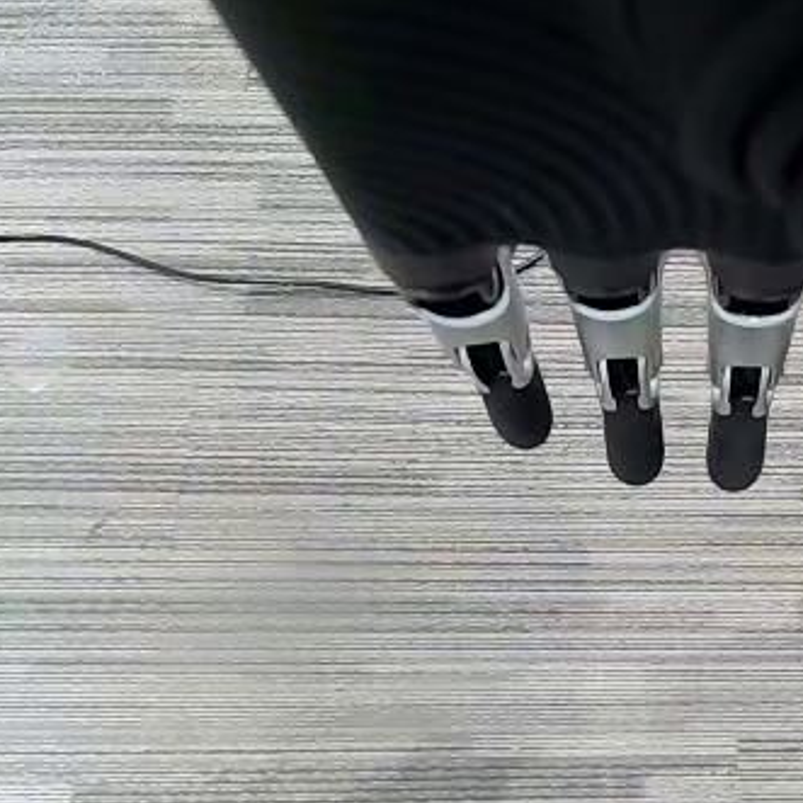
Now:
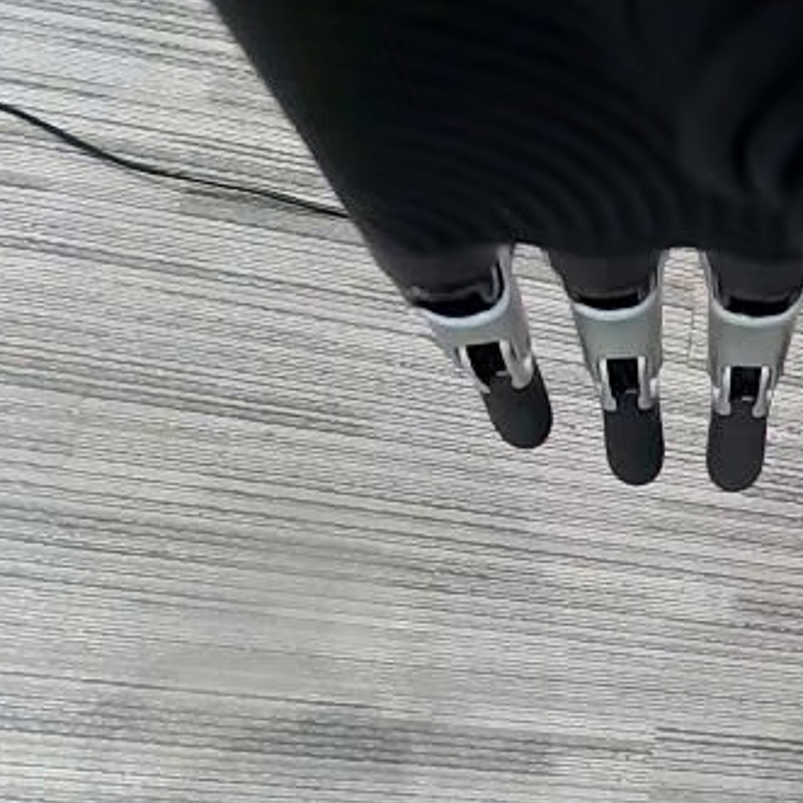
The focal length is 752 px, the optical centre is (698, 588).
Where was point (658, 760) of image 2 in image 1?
[743, 772]
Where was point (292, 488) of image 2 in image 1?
[373, 552]
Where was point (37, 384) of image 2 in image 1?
[138, 487]
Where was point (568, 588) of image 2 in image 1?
[636, 612]
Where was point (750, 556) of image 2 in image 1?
out of view
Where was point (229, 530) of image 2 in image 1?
[319, 597]
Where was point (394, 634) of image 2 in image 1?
[478, 676]
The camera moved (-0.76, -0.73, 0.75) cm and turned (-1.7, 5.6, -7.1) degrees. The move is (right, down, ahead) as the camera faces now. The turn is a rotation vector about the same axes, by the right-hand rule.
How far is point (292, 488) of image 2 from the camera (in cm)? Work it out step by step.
In image 1: (373, 552)
Lens distortion: small
Corrected for the turn = (373, 552) rotated by (1.7, -5.6, 7.1) degrees = (290, 481)
Shift in y = 481 - 488 = -7 px, too small to triangulate
Depth by eye ~ 57.3 cm
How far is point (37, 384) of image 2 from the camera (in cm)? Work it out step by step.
In image 1: (138, 487)
Lens distortion: small
Corrected for the turn = (138, 487) rotated by (1.7, -5.6, 7.1) degrees = (31, 375)
Shift in y = 375 - 384 = -9 px, too small to triangulate
Depth by eye ~ 55.7 cm
